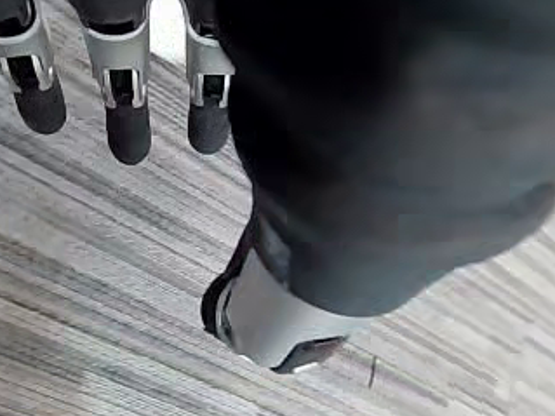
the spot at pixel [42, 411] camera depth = 0.503 metres
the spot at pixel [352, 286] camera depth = 0.085 metres
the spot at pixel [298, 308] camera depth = 0.097 metres
